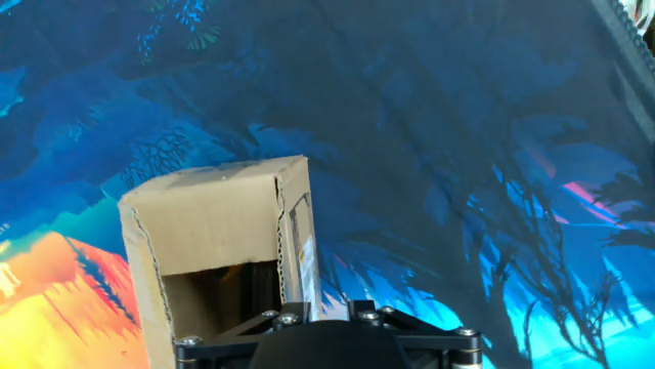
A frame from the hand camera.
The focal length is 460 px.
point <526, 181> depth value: 436 millimetres.
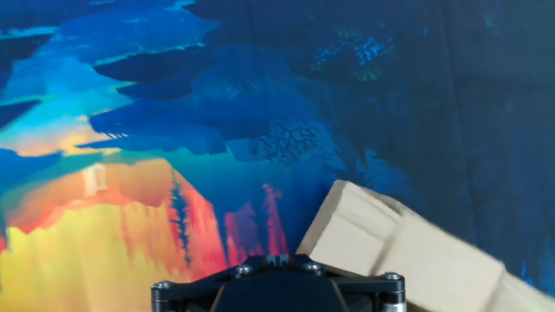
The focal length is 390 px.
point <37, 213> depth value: 405 millimetres.
